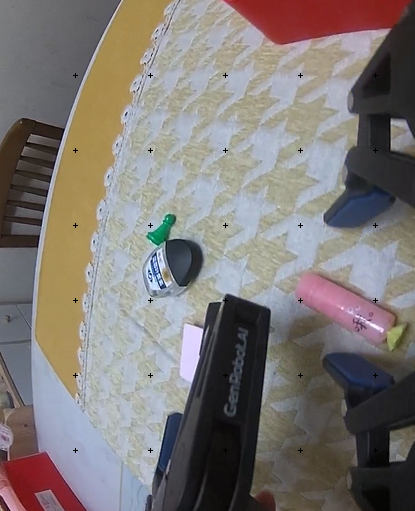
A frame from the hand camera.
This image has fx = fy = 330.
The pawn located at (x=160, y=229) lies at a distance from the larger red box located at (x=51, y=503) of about 52.5cm.
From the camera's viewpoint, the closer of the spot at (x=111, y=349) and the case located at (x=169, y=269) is the case located at (x=169, y=269).
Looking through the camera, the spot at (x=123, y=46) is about 36.0cm away.
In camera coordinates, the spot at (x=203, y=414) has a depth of 9.2cm.
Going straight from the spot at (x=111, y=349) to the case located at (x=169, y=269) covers 13.5cm.
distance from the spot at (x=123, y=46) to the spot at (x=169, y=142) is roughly 21.5cm
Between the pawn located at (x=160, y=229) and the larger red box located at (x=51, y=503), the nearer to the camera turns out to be the pawn.
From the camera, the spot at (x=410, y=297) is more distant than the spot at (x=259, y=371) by 2.7cm.
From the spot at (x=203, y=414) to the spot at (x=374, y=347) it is 10.2cm.
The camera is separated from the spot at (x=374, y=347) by 14.7cm.
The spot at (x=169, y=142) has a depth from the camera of 27.1cm.
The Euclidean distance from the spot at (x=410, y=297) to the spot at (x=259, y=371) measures 8.8cm.
